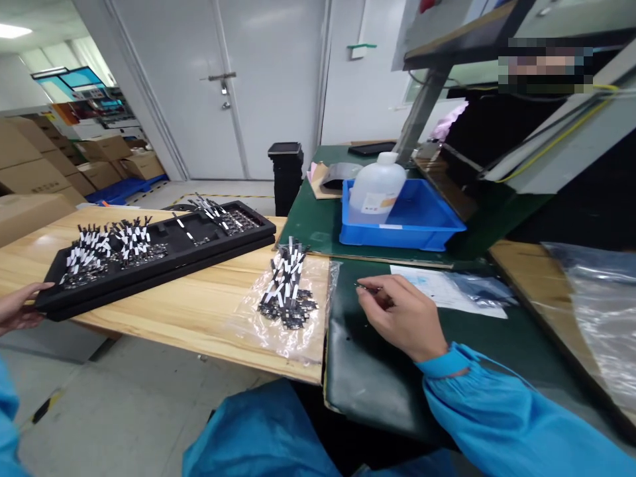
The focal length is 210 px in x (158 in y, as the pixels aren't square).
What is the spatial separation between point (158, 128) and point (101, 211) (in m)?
2.193

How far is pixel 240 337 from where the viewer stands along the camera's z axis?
324 millimetres

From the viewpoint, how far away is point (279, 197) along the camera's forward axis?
46.65 inches

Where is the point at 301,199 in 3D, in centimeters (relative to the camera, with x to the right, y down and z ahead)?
(-5.7, -17.3, 70.5)

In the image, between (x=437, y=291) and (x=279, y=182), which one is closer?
(x=437, y=291)

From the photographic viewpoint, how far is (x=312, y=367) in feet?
1.020

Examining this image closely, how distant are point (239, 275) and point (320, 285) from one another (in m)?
0.171

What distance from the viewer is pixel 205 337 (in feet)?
1.042

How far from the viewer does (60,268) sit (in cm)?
33.2

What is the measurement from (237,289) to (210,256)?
0.120 meters

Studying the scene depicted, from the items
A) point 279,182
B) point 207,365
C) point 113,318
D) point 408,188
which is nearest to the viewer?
point 113,318

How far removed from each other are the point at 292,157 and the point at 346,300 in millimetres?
959

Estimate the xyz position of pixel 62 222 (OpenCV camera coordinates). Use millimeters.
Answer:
(-925, -77, 545)

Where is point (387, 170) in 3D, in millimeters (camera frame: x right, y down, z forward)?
(133, -183, 476)

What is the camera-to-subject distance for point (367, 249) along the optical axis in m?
0.512

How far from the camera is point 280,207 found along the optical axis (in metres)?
1.203

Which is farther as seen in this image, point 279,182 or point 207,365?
point 279,182

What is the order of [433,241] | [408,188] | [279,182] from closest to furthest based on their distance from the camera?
[433,241] → [408,188] → [279,182]

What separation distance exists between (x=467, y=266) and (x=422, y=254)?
0.292 feet

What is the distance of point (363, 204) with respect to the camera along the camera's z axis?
0.508 m

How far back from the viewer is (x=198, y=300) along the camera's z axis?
1.214ft

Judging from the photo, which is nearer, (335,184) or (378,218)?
(378,218)

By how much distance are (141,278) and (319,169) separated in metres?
0.746
